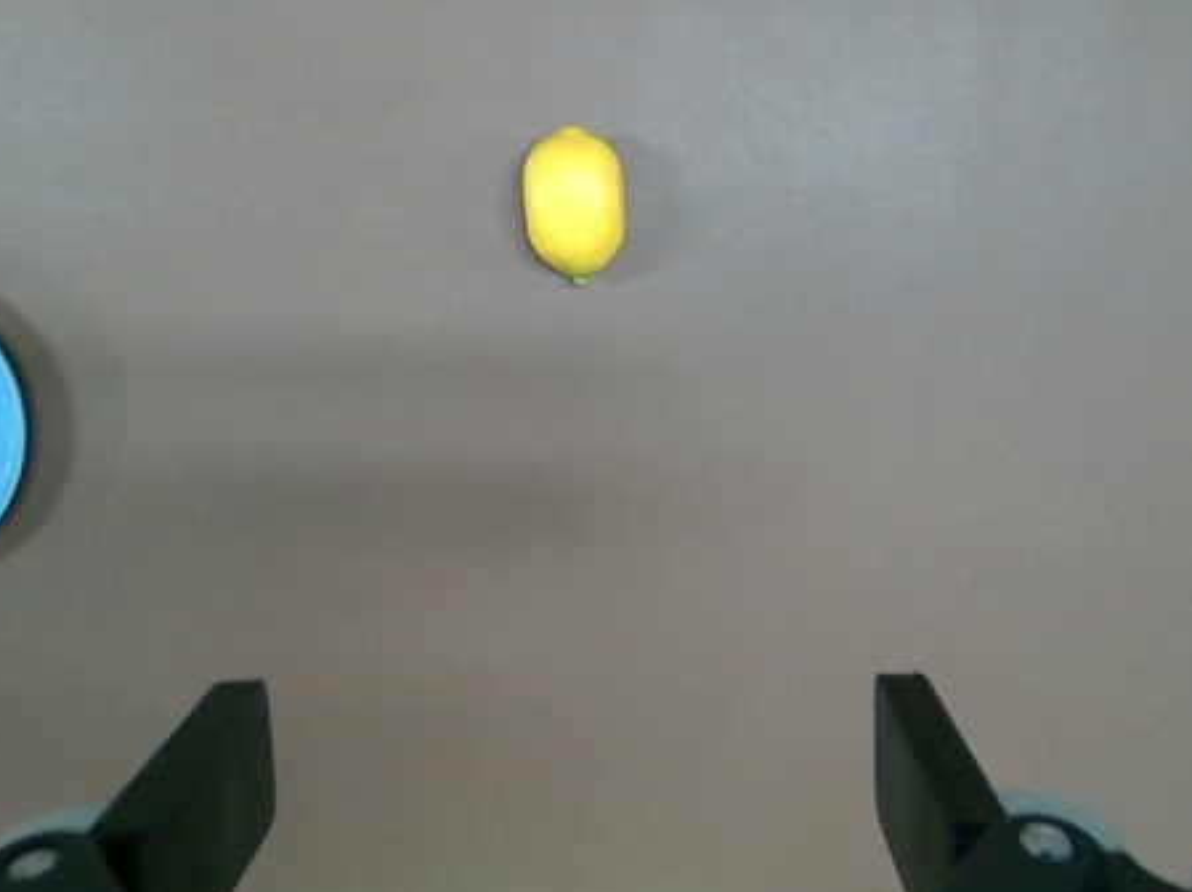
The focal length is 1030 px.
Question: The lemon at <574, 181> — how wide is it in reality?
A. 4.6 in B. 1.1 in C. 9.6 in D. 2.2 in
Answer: D.

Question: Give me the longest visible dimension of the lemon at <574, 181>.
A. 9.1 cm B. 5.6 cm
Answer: A.

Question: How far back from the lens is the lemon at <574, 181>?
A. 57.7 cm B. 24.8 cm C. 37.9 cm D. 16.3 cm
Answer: A.

